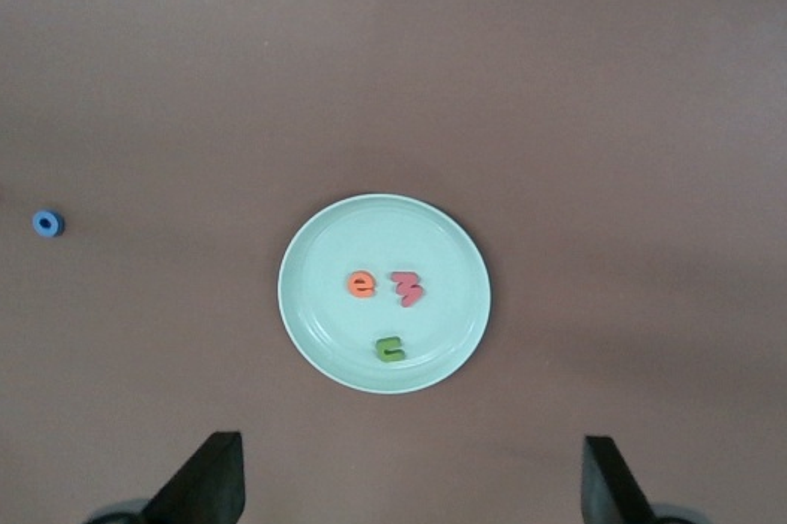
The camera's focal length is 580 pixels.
**Does the blue plate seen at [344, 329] lie on the left-hand or right-hand side of the gripper? Answer in a sentence.**
Compared with the jaws, the blue plate is off to the left.

**how far forward must the claw go to be level with the blue plate
Report lengths in meters. Answer in a sentence.**
Depth-wise, along the approach, the blue plate lies in front of the fingers by 0.403 m.

